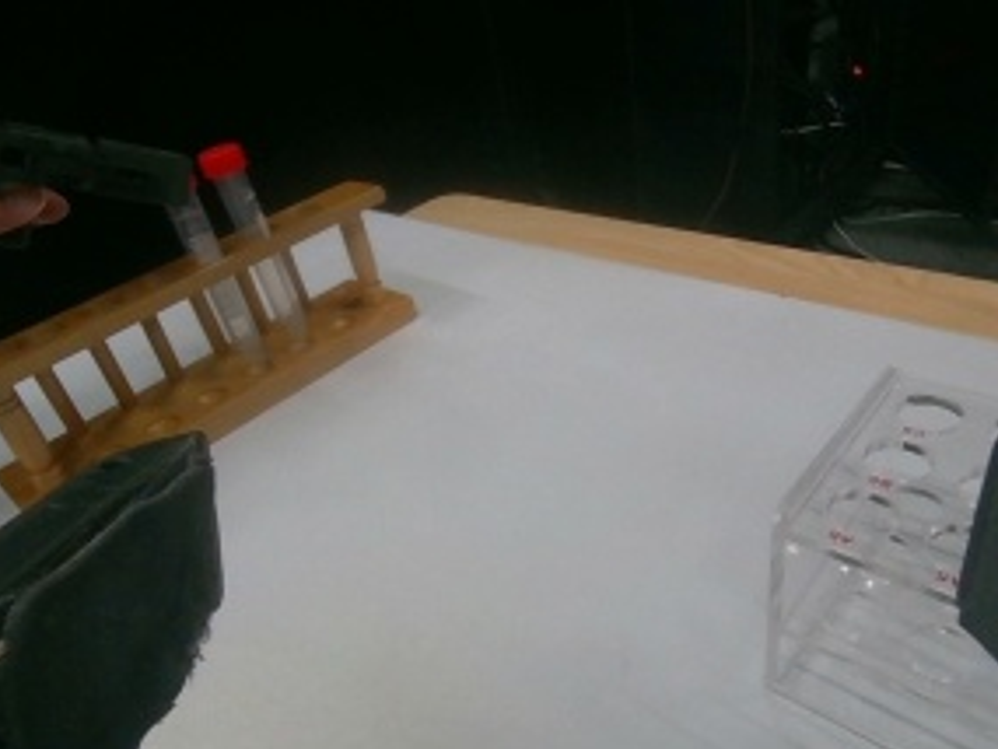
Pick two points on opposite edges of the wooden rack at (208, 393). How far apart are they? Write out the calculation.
Real size ≈ 21.6 cm
Opposite edges: (5, 437), (373, 265)
Size in the image = √((373 - 5)² + (437 - 265)²) = 406 px
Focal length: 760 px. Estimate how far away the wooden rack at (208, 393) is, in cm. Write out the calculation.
Depth = focal length · real size / size in the image = 760 · 21.6 / 406 = 40.4 cm
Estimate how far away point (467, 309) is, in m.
0.48
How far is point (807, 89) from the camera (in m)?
1.76
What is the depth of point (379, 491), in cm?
34.7
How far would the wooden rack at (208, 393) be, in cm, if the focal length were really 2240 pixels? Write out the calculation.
Depth = focal length · real size / size in the image = 2240 · 21.6 / 406 = 119.2 cm
